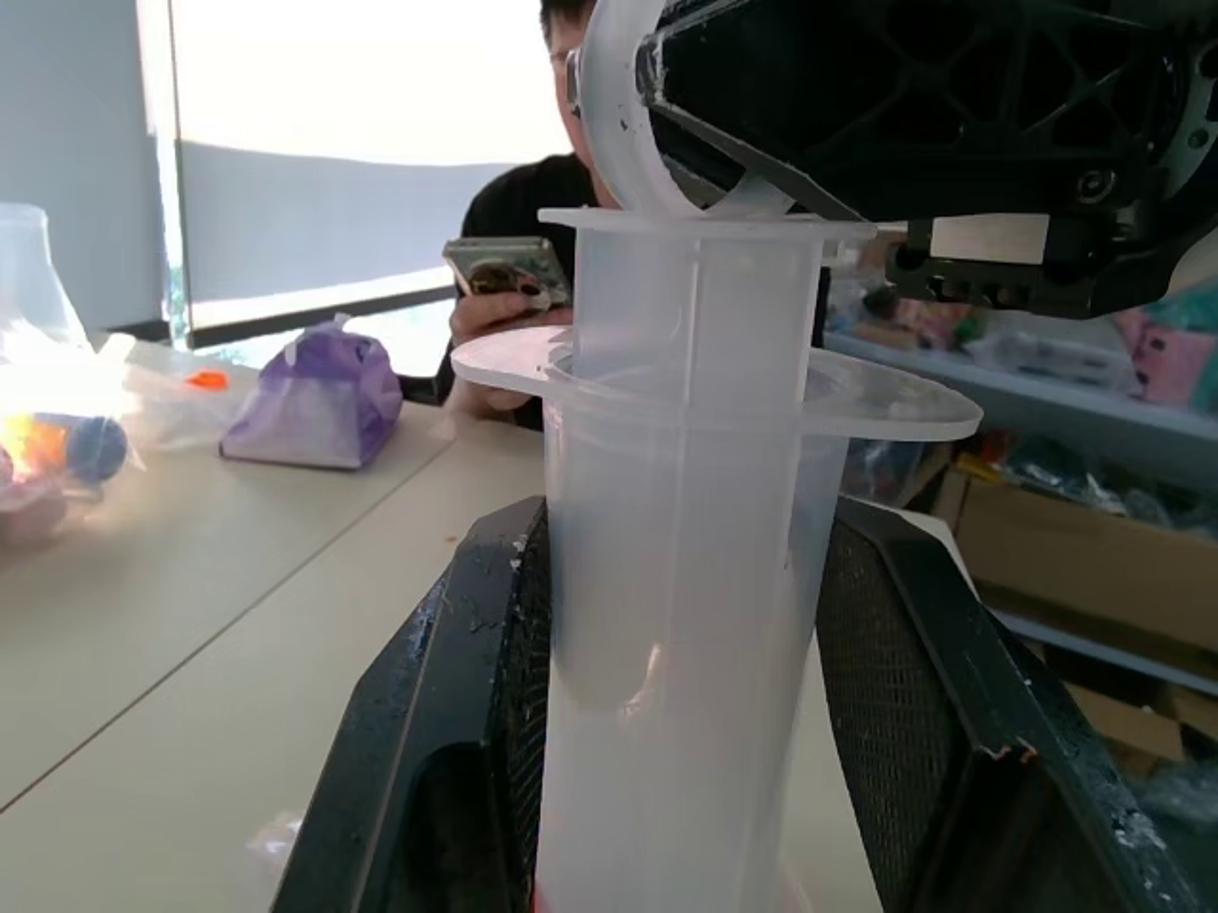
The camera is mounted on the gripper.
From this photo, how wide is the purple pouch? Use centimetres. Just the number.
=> 9.3
